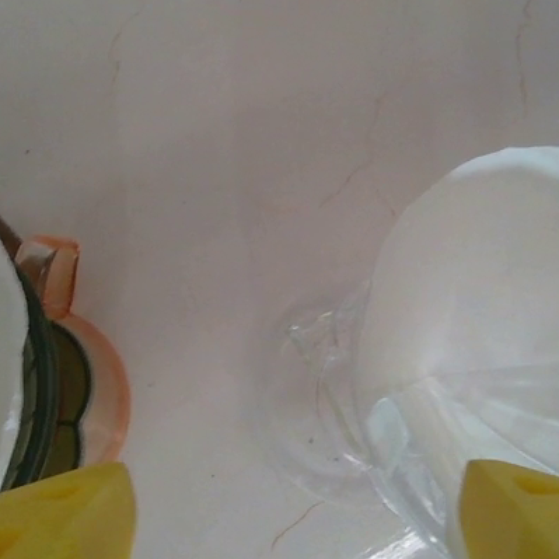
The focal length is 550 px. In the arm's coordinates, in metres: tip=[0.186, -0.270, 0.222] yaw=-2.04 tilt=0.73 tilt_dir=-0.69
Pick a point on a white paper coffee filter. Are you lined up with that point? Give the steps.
White paper coffee filter: at (527, 285)
Spot straight below the gripper: (224, 452)
Offset right in the picture: about 0.077 m
Offset up in the picture: about 0.049 m
Picture right, in the arm's axes = (cos(yaw), sin(yaw)) = (cos(-2.04), sin(-2.04)) = (-0.452, -0.892)
Picture up, in the arm's axes = (-sin(yaw), cos(yaw)) = (0.892, -0.452)
Move = offset right * picture right + offset up * picture up = 0.077 * (-0.452, -0.892) + 0.049 * (0.892, -0.452) = (0.009, -0.091) m
Goal = tip + move = (0.186, -0.270) + (0.009, -0.091) = (0.195, -0.361) m
Distance to move = sqrt(0.009^2 + (-0.091)^2) = 0.091 m
Lined up (within 0.02 m)? 0.091 >= 0.02, so no
